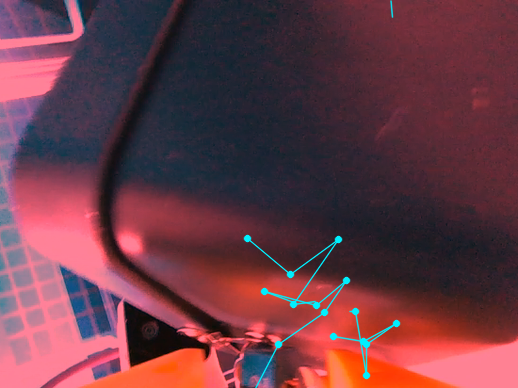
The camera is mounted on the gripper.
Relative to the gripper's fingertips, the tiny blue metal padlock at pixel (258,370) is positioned 1 mm to the left, 10 mm down and 8 mm forward.
